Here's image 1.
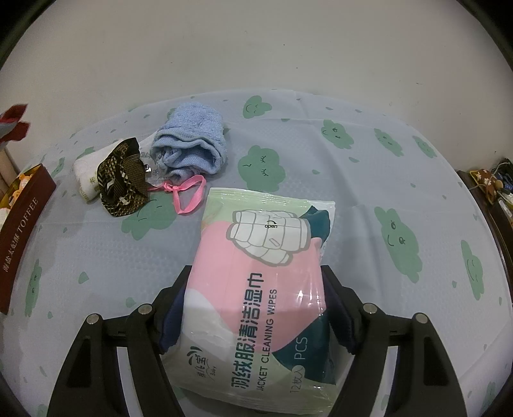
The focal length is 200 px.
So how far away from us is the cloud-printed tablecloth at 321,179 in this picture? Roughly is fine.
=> Approx. 17 cm
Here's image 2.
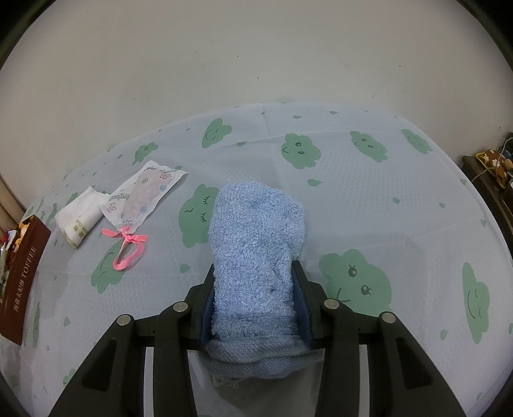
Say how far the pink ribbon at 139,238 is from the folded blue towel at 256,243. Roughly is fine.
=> Approx. 13 cm
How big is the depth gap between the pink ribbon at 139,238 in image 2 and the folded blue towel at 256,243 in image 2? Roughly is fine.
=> Approx. 7 cm
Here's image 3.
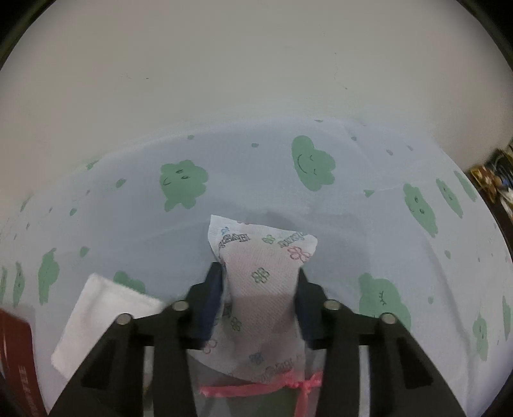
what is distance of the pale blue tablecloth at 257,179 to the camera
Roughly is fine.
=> Approx. 17 cm
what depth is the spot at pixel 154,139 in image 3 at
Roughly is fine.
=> Approx. 20 cm
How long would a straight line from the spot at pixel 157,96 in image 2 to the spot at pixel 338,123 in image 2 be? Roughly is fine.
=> Approx. 31 cm
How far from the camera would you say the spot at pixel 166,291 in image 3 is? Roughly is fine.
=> Approx. 11 cm
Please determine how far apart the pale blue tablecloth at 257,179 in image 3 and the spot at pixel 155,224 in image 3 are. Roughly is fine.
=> Approx. 9 cm
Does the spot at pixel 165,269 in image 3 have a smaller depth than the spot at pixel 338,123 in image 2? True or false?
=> True
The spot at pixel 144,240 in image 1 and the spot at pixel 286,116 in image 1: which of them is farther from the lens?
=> The spot at pixel 286,116 in image 1
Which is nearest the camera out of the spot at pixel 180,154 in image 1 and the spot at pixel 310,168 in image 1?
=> The spot at pixel 180,154 in image 1
